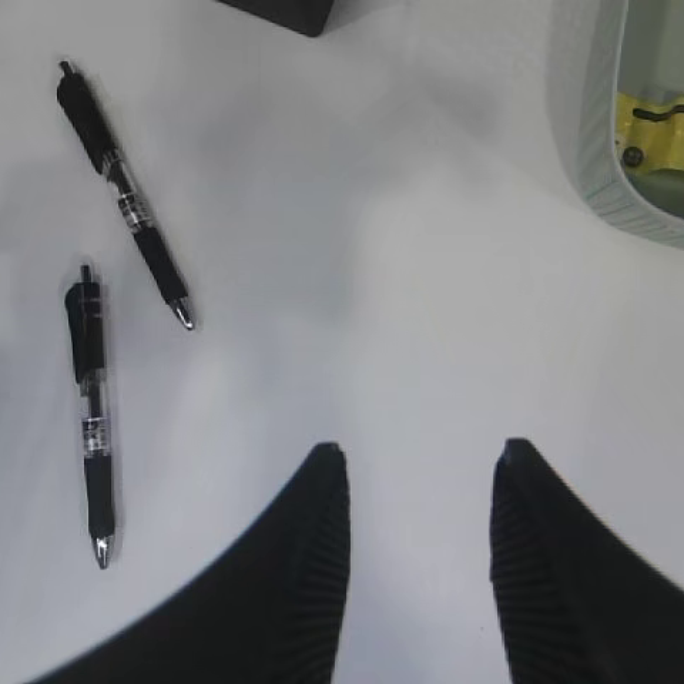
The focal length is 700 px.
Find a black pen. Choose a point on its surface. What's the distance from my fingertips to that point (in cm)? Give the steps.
Where the fingertips would meet: pixel (416, 461), depth ~ 12.1 cm
Black pen: pixel (83, 298), depth ~ 34.4 cm
Forward = object depth - fingertip depth = 34.4 - 12.1 = 22.3 cm
Right of the fingertips ~ -16.5 cm
Down from the fingertips ~ -3.3 cm
Distance = sqrt(forward**2 + right**2 + down**2) = sqrt(22.3**2 + (-16.5)**2 + (-3.3)**2) = 27.9 cm
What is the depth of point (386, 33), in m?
0.366
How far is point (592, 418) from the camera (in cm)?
36.1
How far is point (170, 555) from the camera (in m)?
0.349
